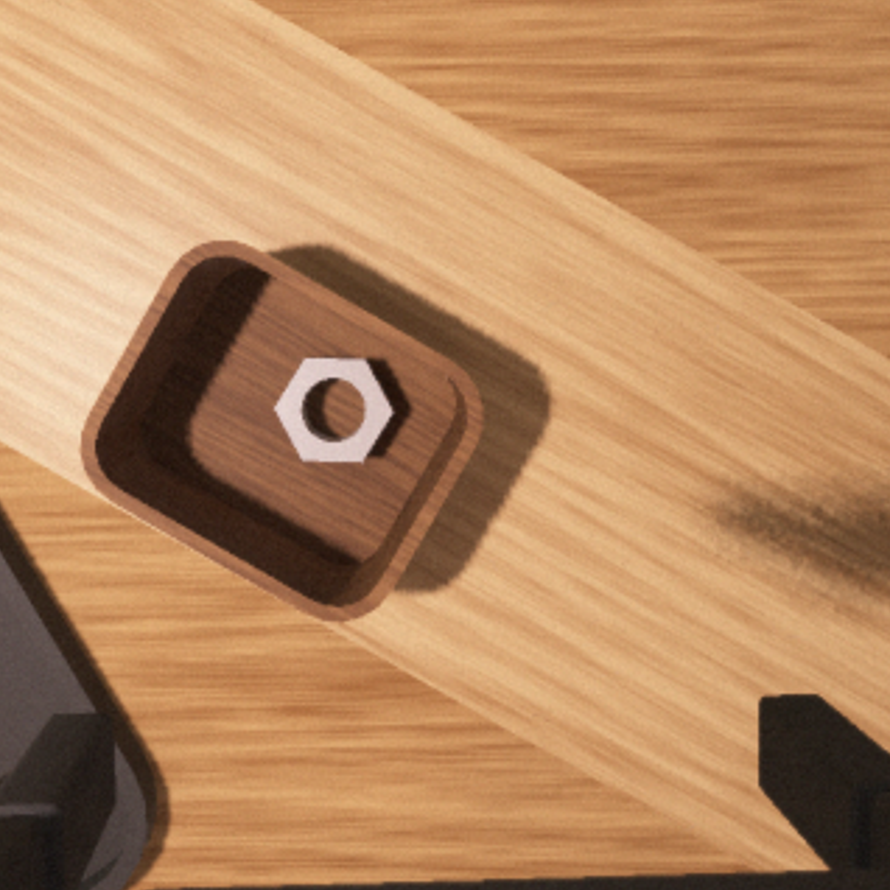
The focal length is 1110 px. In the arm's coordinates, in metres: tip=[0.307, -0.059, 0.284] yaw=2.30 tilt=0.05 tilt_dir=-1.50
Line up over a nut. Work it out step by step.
Nut: at (317, 440)
Going straight down, the gripper lands at: (405, 463)
Gap right in the image ≈ -0.033 m
Gap up in the image ≈ 0.012 m
Image right, in the arm's axes = (cos(yaw), sin(yaw)) = (cos(2.30), sin(2.30)) = (-0.666, 0.746)
Image up, in the arm's axes = (-sin(yaw), cos(yaw)) = (-0.746, -0.666)
Move = gap right × image right + gap up × image up = -0.033 × (-0.666, 0.746) + 0.012 × (-0.746, -0.666) = (0.013, -0.033) m
Goal = tip + move = (0.307, -0.059) + (0.013, -0.033) = (0.320, -0.092) m
Distance to move = √(0.013² + (-0.033)²) = 0.035 m
Already lined up (within 0.02 m)? 0.035 ≥ 0.02, so no
